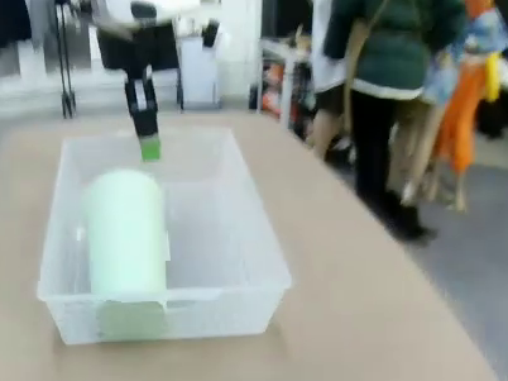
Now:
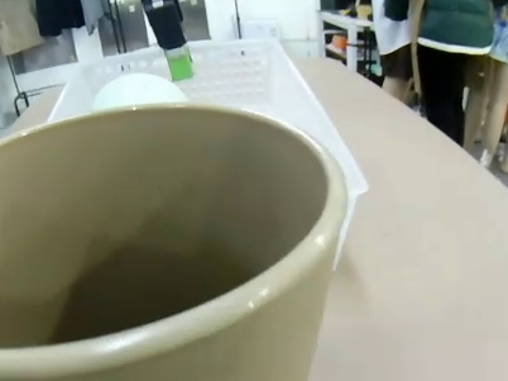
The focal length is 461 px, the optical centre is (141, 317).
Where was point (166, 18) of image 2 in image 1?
[147, 116]
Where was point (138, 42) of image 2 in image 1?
[81, 58]
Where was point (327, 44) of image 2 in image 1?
[265, 71]
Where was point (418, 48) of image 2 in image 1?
[352, 92]
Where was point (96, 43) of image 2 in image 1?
[40, 57]
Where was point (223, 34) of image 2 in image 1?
hidden
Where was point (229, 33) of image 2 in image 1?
hidden
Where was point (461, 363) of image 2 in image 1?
out of view
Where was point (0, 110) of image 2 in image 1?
out of view
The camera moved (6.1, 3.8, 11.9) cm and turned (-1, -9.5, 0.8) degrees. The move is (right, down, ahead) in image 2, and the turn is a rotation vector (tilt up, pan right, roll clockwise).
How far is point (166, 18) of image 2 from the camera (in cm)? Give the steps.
Match in image 1: (147, 116)
Lens distortion: too large to triangulate
Depth by eye: about 34.8 cm
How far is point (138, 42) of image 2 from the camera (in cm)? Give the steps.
Match in image 1: (81, 58)
Lens distortion: too large to triangulate
Depth by eye: about 339.1 cm
